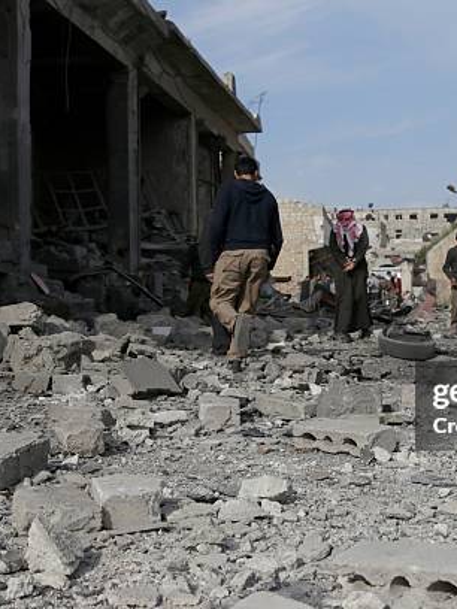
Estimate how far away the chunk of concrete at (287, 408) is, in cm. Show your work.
Edges: (252, 403), (314, 411)
True size ≈ 37.2 cm
Size in the image = √((314 − 252)² + (411 − 403)²) = 63 px
Focal length ≈ 850 px
Distance from the camera = focal length × true size ÷ size in the image = 850 × 37.2 ÷ 63 = 501.9 cm
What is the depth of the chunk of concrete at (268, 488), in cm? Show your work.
Edges: (238, 488), (293, 491)
True size ≈ 21.2 cm
Size in the image = √((293 − 238)² + (491 − 488)²) = 55 px
Distance from the camera = focal length × true size ÷ size in the image = 850 × 21.2 ÷ 55 = 327.6 cm
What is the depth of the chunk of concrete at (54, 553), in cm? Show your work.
Edges: (27, 532), (83, 558)
True size ≈ 18.6 cm
Size in the image = √((83 − 27)² + (558 − 532)²) = 62 px
Distance from the camera = focal length × true size ÷ size in the image = 850 × 18.6 ÷ 62 = 255.0 cm
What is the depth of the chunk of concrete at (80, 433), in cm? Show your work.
Edges: (48, 425), (113, 425)
True size ≈ 31.7 cm
Size in the image = 113 − 48 = 65 px
Distance from the camera = focal length × true size ÷ size in the image = 850 × 31.7 ÷ 65 = 414.5 cm
